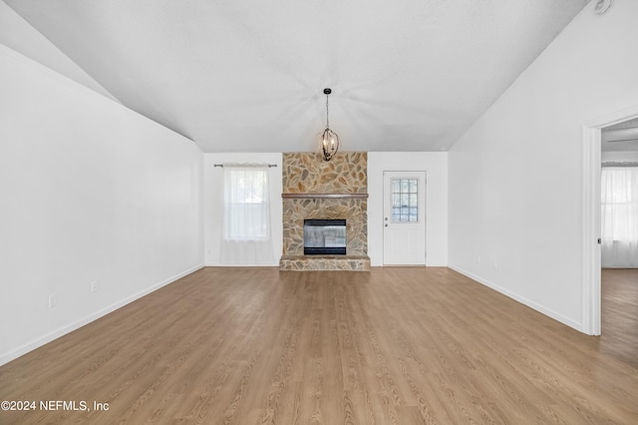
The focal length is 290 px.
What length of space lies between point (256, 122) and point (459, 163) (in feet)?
13.3

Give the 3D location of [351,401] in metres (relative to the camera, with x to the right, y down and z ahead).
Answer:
(0.21, 1.24, 1.94)

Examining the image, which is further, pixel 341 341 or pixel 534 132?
pixel 534 132

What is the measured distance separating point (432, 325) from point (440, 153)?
14.8 feet

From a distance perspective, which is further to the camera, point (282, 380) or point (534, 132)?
point (534, 132)

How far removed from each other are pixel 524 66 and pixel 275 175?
4.74 m

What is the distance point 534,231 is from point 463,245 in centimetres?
207

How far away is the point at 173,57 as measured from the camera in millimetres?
3682

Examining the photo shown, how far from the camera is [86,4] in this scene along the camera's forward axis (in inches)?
115

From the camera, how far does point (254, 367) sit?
7.79ft

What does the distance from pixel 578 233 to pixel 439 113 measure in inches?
110

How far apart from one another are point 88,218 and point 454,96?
5244 millimetres

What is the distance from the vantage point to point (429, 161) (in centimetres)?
663

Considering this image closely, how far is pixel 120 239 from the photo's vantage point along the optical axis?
3873 millimetres

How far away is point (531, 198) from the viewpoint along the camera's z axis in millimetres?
3830

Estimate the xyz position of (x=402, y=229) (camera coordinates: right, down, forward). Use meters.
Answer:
(1.87, 0.39, 6.64)

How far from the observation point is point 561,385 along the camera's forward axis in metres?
2.12

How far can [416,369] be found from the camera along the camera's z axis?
2.34 m

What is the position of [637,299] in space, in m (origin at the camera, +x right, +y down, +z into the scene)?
(4.32, 1.18, 4.00)

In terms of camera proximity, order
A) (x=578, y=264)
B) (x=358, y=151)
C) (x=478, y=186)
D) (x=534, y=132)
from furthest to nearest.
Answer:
1. (x=358, y=151)
2. (x=478, y=186)
3. (x=534, y=132)
4. (x=578, y=264)

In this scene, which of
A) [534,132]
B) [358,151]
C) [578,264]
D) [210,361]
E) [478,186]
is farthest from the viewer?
[358,151]

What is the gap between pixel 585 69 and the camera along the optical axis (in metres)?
3.05

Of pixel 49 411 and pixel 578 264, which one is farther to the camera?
pixel 578 264
